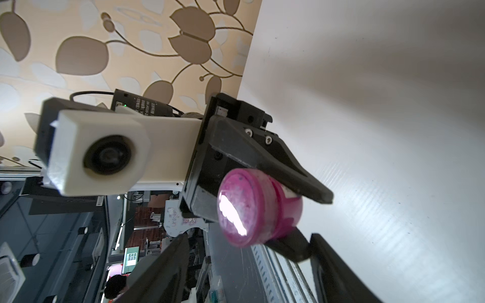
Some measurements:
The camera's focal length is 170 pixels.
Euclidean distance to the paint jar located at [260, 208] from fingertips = 3.3 cm.
